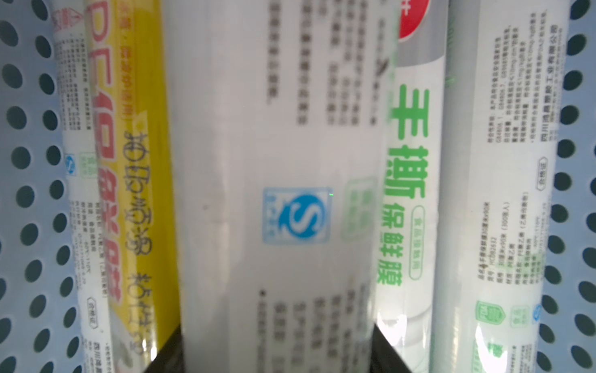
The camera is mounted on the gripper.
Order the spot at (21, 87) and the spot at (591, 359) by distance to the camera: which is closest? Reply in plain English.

Going with the spot at (21, 87).

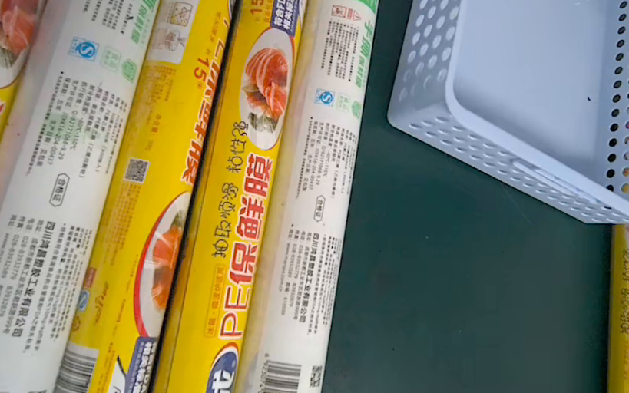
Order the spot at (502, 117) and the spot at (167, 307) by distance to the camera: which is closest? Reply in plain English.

Going with the spot at (167, 307).

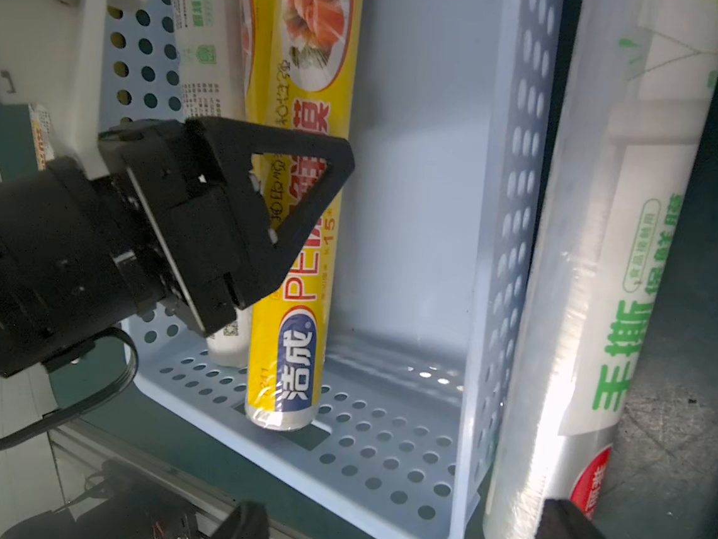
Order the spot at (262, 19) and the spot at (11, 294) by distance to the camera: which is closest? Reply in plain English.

Going with the spot at (11, 294).

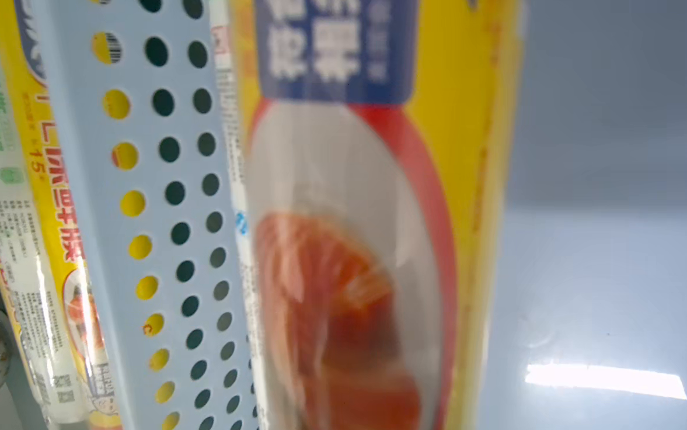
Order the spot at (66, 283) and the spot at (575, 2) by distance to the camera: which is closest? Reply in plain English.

Going with the spot at (575, 2).

